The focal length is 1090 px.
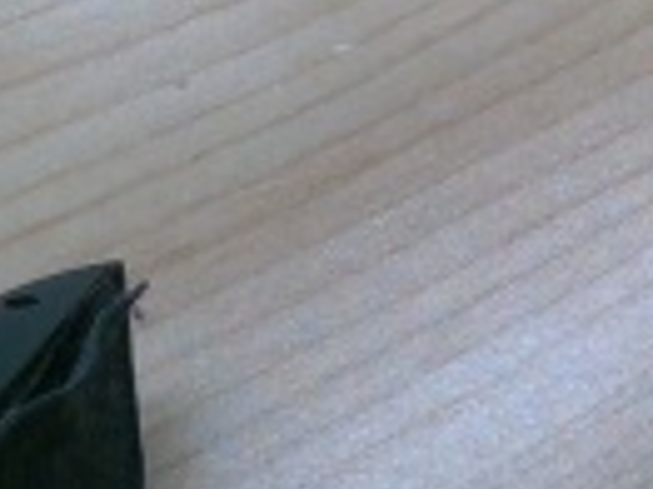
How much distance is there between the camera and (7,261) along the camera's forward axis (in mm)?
121

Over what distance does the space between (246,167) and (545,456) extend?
0.047 m

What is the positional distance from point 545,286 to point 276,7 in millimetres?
50

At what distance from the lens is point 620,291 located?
116 mm

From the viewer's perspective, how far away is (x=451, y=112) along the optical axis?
12.9 cm

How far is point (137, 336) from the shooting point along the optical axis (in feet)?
0.378

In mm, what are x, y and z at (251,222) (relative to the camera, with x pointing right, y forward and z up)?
(-8, 122, 2)

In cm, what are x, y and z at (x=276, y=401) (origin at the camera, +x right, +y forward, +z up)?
(-0.5, 11.1, -1.6)

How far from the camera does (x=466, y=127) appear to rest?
12.8cm

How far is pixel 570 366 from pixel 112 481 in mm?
49

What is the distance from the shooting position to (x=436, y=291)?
11.7 cm

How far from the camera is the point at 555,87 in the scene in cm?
13.1

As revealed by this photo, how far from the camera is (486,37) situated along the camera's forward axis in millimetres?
135

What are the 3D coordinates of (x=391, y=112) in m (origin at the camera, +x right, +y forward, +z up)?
(0.008, 0.130, 0.015)

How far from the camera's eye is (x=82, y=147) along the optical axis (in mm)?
128
